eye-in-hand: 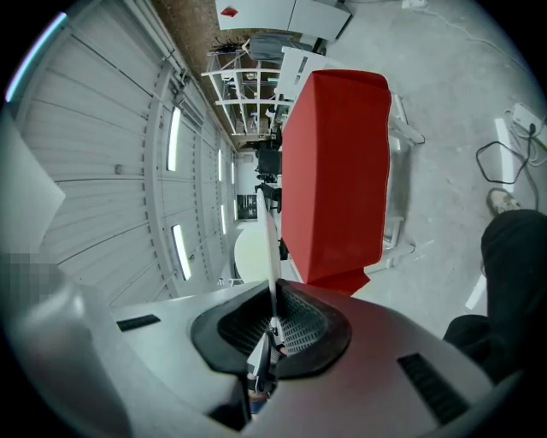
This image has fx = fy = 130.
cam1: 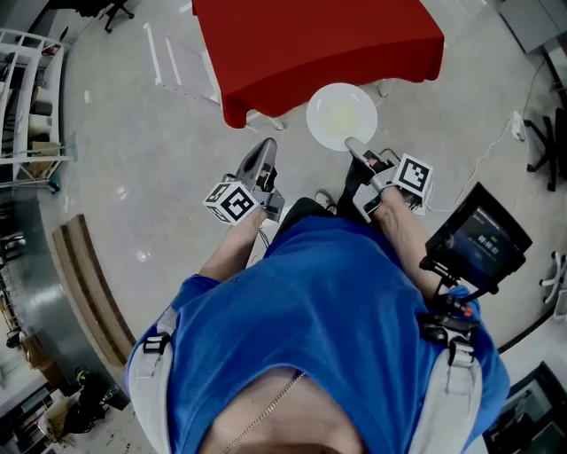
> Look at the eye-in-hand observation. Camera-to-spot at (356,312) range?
That's 57 mm.
